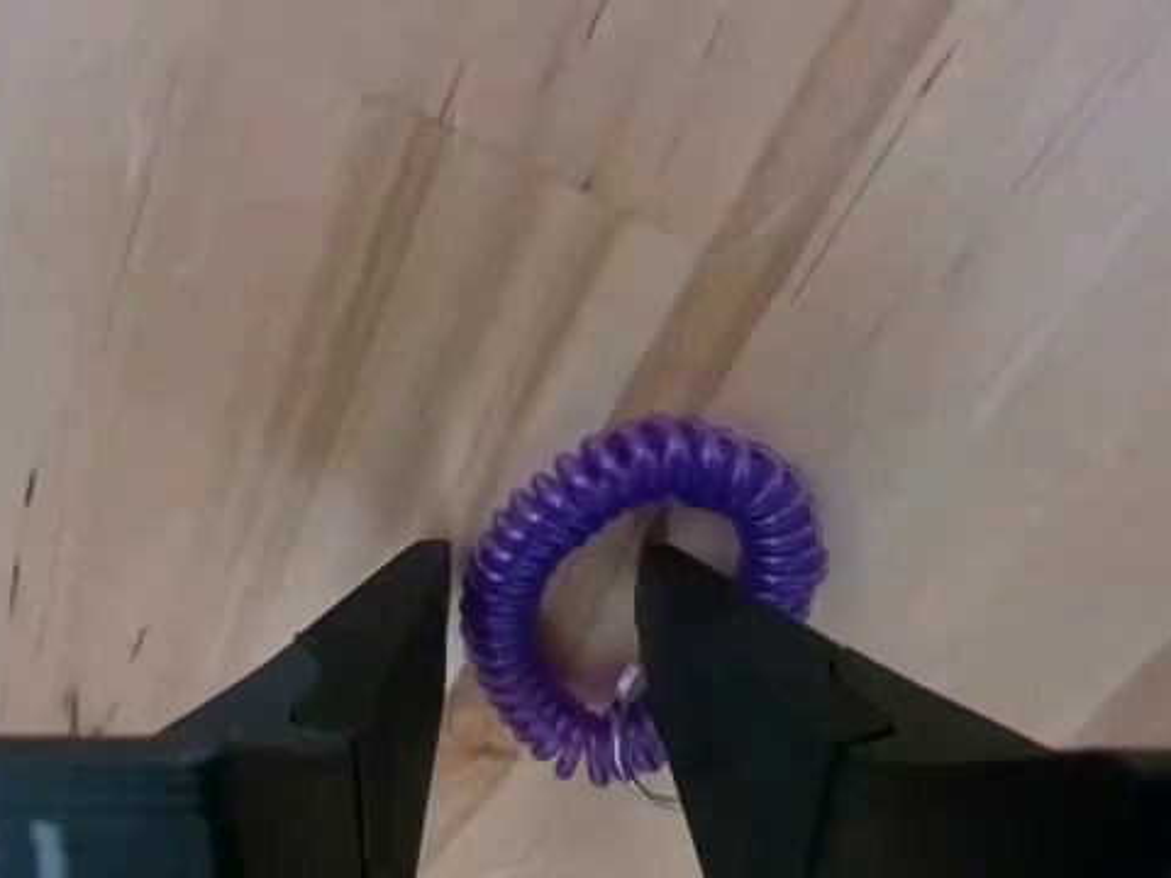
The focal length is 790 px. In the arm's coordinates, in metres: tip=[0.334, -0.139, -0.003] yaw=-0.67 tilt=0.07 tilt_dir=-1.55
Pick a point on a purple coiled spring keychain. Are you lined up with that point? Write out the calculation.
Purple coiled spring keychain: pixel (511, 584)
Going straight down, the gripper lands at: (557, 584)
Error right in the picture ≈ -0.007 m
Error up in the picture ≈ 0.007 m
Picture right, in the arm's axes = (cos(yaw), sin(yaw)) = (cos(-0.67), sin(-0.67)) = (0.784, -0.621)
Picture up, in the arm's axes = (-sin(yaw), cos(yaw)) = (0.621, 0.784)
Move = error right × picture right + error up × picture up = -0.007 × (0.784, -0.621) + 0.007 × (0.621, 0.784) = (-0.001, 0.010) m
New position = tip + move = (0.334, -0.139) + (-0.001, 0.010) = (0.333, -0.129) m
Length of the move = √((-0.001)² + 0.010²) = 0.010 m
Lined up (within 0.02 m)? 0.010 < 0.02, so yes
